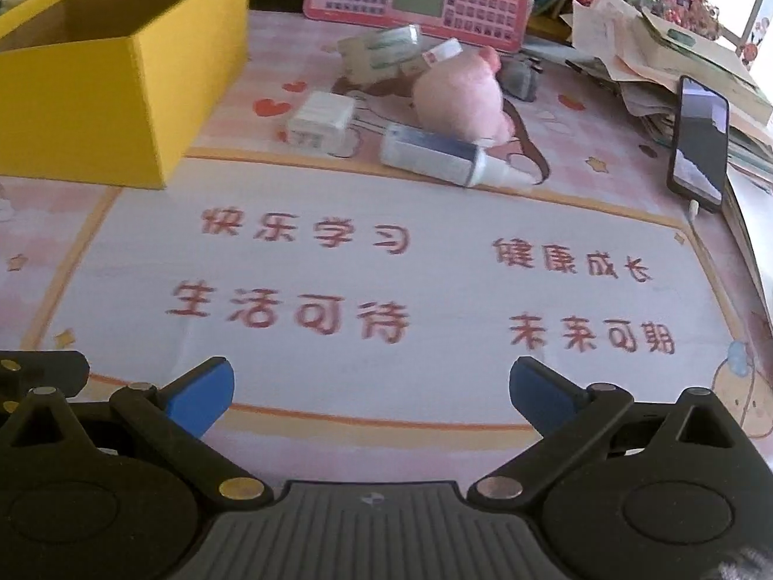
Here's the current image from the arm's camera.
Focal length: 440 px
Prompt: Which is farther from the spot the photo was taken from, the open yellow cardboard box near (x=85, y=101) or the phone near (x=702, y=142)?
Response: The phone

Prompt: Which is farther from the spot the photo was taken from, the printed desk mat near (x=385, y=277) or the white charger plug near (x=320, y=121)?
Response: The white charger plug

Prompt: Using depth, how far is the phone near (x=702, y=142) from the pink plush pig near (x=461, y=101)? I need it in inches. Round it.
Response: 12 in

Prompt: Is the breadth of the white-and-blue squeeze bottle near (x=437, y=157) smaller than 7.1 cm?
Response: Yes

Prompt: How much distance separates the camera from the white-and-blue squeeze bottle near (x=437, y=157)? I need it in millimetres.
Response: 314 mm

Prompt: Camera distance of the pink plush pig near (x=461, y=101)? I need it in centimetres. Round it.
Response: 32 cm

